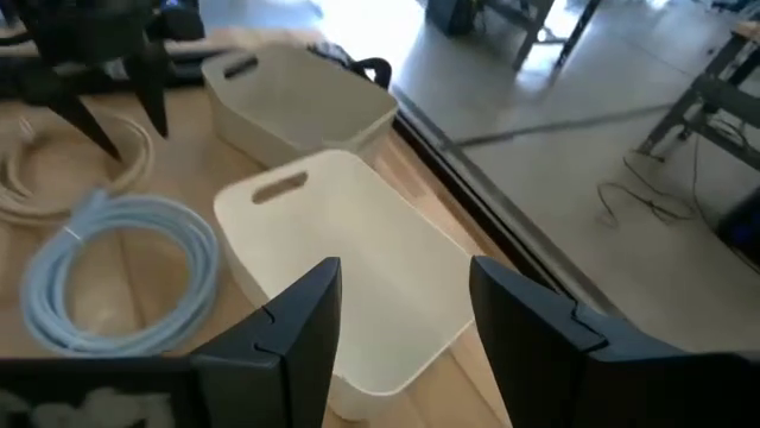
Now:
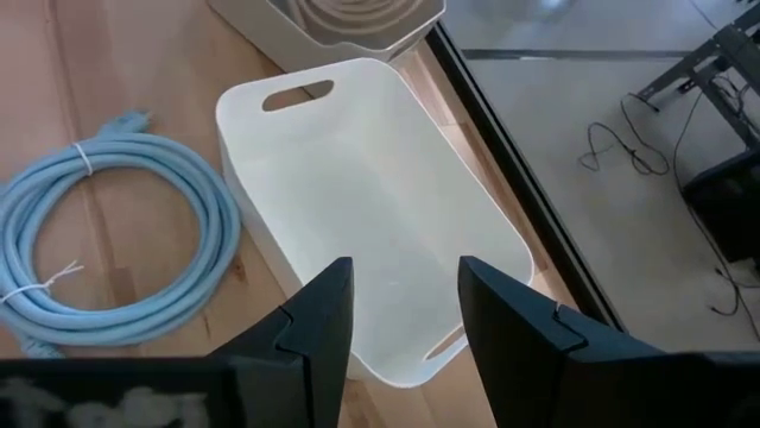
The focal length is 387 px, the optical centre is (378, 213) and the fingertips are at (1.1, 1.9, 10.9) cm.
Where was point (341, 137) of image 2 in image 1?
[323, 217]
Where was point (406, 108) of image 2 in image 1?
[372, 186]
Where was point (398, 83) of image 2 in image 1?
[361, 166]
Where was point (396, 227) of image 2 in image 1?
[379, 281]
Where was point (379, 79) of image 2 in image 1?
[346, 165]
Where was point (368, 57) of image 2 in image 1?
[334, 148]
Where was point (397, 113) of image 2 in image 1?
[365, 191]
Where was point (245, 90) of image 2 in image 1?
[235, 189]
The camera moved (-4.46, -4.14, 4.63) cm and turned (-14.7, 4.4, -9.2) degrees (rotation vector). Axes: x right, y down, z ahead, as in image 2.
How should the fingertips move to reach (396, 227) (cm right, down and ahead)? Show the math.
In image 1: (379, 281)
Lens distortion: small
Corrected for the turn = (379, 281) rotated by (14.7, -4.4, 9.2) degrees = (346, 178)
Shift in x = 346 - 396 = -50 px
Pixels from centre = 346 - 378 = -32 px
Depth = (focal length × move right - pixels from centre × move ahead) / shift = (387 × (-4.46) - (-32) × 4.63) / (-50) = (-1726.02 - (-148.16)) / (-50) = -1577.86 / (-50) = 31.6 cm
Right of the camera = (x - centre x) × depth / focal length = (396 - 378) × 31.6 / 387 = 1.5 cm
Down from the camera = (y - centre y) × depth / focal length = (227 - 213) × 31.6 / 387 = 1.1 cm
From the fingertips = (right, down, depth) - fingertips = (1.5, 1.1, 31.6) - (1.1, 1.9, 10.9) = (0.4, -0.8, 20.7) cm
Between the fingers? no
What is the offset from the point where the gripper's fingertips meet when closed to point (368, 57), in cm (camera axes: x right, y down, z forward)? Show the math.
In image 1: (334, 148)
Lens distortion: small
Corrected for the turn = (334, 148) rotated by (14.7, -4.4, 9.2) degrees = (319, 28)
Shift in x = 319 - 368 = -49 px
Pixels from centre = 319 - 378 = -59 px
Depth = (focal length × move right - pixels from centre × move ahead) / shift = (387 × (-4.46) - (-59) × 4.63) / (-49) = (-1726.02 - (-273.17)) / (-49) = -1452.85 / (-49) = 29.6 cm
Right of the camera = (x - centre x) × depth / focal length = (368 - 378) × 29.6 / 387 = -0.8 cm
Down from the camera = (y - centre y) × depth / focal length = (57 - 213) × 29.6 / 387 = -11.9 cm
From the fingertips = (right, down, depth) - fingertips = (-0.8, -11.9, 29.6) - (1.1, 1.9, 10.9) = (-1.9, -13.8, 18.7) cm
Between the fingers? no
